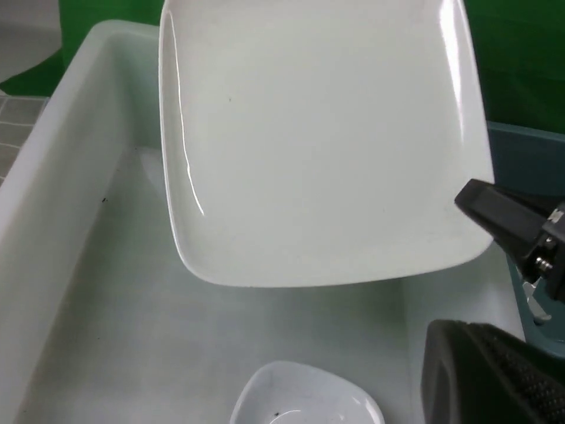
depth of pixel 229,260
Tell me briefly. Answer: Approximately 15.0 inches.
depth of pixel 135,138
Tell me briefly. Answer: Approximately 24.6 inches.
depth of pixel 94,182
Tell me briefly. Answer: Approximately 21.0 inches.
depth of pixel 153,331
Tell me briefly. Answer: Approximately 19.3 inches.
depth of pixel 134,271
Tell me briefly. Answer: Approximately 20.7 inches.
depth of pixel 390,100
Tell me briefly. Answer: Approximately 17.2 inches.
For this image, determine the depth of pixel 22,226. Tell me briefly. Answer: 15.3 inches from the camera.
